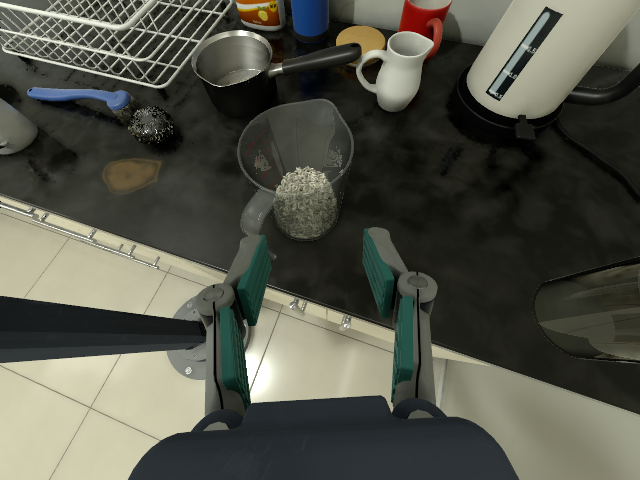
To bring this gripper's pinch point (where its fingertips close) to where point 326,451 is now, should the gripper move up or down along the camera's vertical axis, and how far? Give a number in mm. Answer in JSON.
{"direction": "down", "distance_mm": 26}

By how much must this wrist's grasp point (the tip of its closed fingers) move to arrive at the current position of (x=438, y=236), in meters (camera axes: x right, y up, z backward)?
(0.178, 0.017, -0.234)

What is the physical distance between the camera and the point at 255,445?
0.046 meters

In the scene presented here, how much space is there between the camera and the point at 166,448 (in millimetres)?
47

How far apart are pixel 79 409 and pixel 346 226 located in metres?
1.416

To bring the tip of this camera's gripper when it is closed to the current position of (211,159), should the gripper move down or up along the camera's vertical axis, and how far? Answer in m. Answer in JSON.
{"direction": "up", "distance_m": 0.152}

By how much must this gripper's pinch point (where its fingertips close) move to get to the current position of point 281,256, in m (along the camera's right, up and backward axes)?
(-0.054, -0.012, -0.228)

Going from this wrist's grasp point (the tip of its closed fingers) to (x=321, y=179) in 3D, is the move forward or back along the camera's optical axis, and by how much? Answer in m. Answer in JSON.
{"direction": "forward", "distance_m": 0.230}

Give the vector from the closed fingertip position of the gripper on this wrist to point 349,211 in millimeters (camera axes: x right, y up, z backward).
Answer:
(48, 56, -253)

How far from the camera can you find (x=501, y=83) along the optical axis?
381mm

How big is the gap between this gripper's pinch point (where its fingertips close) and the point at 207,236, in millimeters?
297

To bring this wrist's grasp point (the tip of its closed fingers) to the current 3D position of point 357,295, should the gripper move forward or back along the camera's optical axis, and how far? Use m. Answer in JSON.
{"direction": "forward", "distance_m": 0.205}

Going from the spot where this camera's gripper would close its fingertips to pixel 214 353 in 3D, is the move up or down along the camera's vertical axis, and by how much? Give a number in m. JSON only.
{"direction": "down", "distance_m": 0.024}

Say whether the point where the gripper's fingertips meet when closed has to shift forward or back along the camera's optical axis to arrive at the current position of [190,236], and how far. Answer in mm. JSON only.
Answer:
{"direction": "forward", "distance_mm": 244}

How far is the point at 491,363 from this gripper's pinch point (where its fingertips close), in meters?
0.309

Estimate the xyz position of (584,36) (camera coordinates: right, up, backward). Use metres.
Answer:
(0.325, 0.250, -0.306)

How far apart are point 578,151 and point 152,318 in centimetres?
104.3

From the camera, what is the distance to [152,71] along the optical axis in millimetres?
522

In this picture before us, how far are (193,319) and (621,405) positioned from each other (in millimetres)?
1165

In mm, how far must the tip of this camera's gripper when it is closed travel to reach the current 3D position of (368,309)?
224
